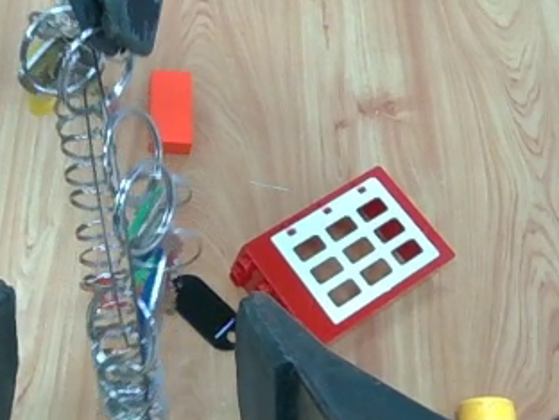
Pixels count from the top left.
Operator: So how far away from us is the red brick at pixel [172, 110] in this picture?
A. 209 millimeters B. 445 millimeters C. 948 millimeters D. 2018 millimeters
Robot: B
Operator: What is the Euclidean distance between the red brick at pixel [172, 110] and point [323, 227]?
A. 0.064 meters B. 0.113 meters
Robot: B
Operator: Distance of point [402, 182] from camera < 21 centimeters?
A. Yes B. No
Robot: B
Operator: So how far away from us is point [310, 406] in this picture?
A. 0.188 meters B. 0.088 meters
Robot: B
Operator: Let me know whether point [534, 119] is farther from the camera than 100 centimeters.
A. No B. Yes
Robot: A
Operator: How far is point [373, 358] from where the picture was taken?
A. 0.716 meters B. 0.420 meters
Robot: B
